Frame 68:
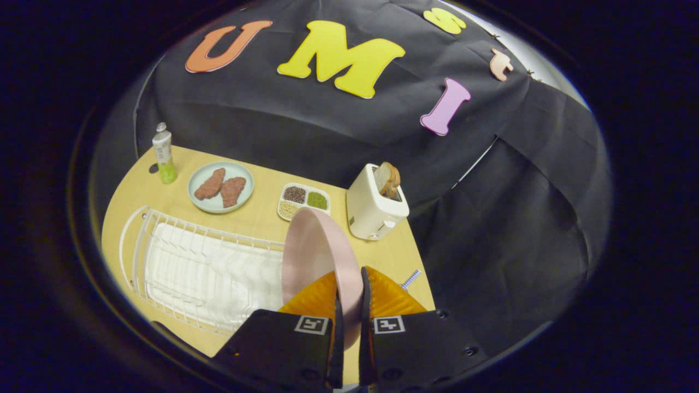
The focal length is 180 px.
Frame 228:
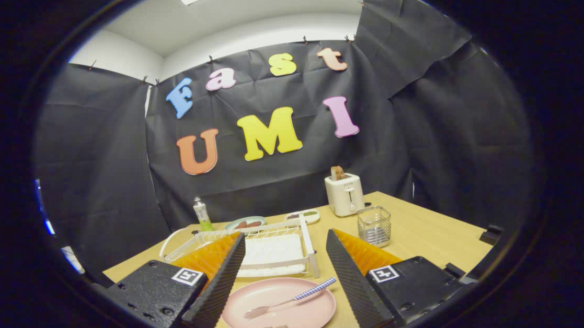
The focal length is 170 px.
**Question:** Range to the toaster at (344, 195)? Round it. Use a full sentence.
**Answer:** The toaster at (344, 195) lies at roughly 24 inches from the camera.

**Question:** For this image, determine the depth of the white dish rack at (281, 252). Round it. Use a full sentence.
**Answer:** From where the picture was taken, the white dish rack at (281, 252) is about 17 inches away.

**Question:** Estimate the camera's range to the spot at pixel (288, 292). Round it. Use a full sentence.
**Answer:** The spot at pixel (288, 292) has a depth from the camera of 9 inches.

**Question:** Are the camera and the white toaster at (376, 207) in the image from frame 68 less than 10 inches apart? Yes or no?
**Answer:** no

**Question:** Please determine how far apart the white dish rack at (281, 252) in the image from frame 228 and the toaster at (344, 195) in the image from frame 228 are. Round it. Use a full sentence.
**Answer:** A string stretched from the white dish rack at (281, 252) in the image from frame 228 to the toaster at (344, 195) in the image from frame 228 would measure 14 inches.

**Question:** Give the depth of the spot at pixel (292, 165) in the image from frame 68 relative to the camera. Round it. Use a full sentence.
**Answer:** The distance from the camera to the spot at pixel (292, 165) in the image from frame 68 is 27 inches.

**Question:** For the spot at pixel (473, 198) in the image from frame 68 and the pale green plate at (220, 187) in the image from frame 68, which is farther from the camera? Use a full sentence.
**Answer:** Measured from the camera, the farther of the spot at pixel (473, 198) in the image from frame 68 and the pale green plate at (220, 187) in the image from frame 68 is the spot at pixel (473, 198) in the image from frame 68.

